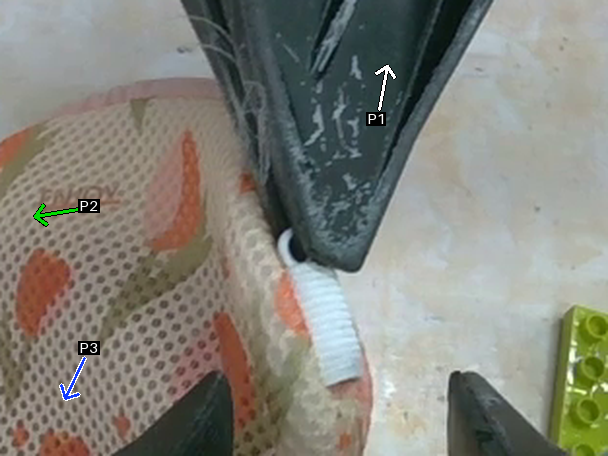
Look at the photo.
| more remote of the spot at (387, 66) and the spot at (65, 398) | spot at (65, 398) |
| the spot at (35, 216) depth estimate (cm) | 21 |
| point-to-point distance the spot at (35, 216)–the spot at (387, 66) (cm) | 10 |
